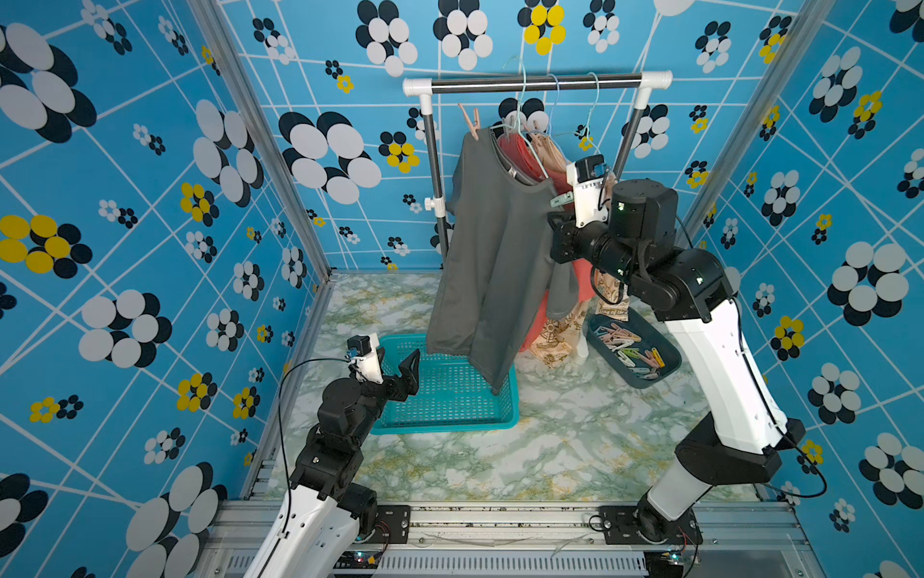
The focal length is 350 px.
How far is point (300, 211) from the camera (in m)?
1.054
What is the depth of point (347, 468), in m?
0.535
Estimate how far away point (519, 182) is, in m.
0.652
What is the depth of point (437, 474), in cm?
82.1
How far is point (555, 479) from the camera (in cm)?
81.3
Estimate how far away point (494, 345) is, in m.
0.899
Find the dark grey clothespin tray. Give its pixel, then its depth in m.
(622, 345), 1.021 m
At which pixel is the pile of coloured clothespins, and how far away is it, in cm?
(618, 340), 102.9 cm
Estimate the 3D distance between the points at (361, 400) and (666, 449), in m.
0.740
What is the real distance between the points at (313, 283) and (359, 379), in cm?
68.3
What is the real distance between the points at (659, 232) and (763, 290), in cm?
66.9
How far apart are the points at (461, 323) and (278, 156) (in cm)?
65.1
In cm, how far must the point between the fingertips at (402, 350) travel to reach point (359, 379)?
10.6
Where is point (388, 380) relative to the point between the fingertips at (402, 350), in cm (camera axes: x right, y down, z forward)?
-0.5, 4.0, -10.1
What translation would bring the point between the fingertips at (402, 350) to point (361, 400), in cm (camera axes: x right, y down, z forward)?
-2.2, 4.9, -19.7
